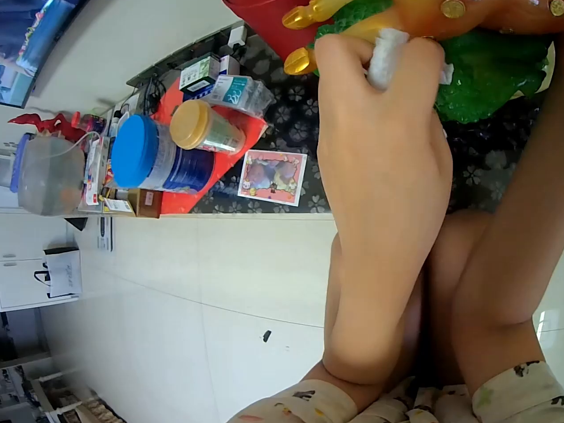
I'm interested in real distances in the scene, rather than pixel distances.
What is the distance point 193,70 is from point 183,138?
0.615 ft

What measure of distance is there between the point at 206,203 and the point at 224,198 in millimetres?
52

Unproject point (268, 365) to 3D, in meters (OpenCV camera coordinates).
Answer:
(-0.068, 0.581, 0.921)

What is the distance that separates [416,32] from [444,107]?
0.161 feet

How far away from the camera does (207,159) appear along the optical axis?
50.9 cm

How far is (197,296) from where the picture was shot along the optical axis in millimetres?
1139

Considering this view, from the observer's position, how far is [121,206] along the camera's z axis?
0.563 meters

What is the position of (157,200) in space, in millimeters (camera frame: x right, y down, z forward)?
(-303, -29, 613)

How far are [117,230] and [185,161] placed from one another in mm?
1391

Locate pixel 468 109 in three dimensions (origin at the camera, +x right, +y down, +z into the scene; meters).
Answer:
(0.109, -0.064, 0.127)

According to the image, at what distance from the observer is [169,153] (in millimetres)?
429

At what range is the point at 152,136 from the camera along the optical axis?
0.398 meters

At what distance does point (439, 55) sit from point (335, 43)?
50 millimetres

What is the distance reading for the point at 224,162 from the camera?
0.526 meters

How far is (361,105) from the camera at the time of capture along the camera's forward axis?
111mm

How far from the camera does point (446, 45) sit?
0.115 metres

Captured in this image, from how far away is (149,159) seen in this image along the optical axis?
1.306 ft
